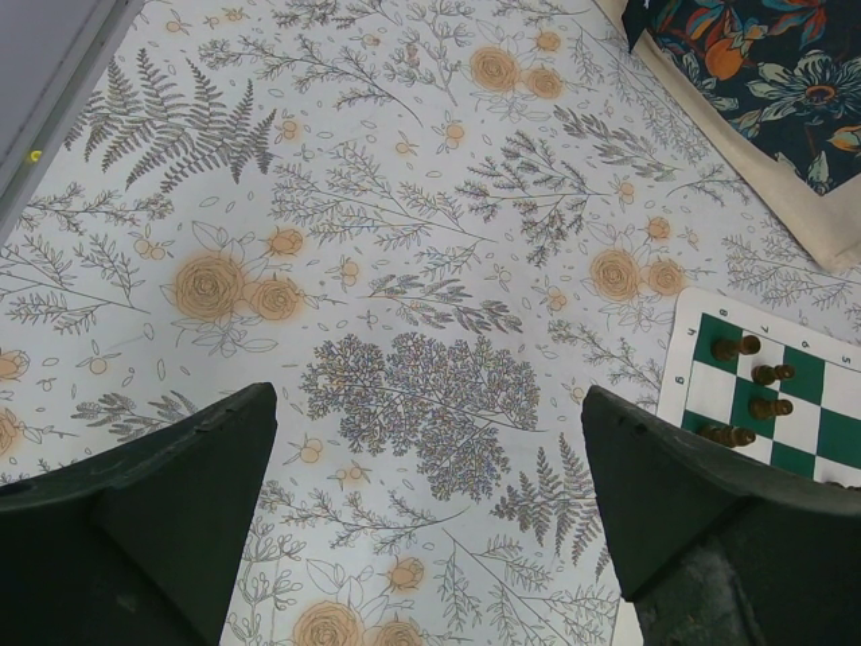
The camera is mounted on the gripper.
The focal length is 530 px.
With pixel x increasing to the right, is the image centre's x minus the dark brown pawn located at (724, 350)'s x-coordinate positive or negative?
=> Negative
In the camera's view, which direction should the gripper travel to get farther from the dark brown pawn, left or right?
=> Left
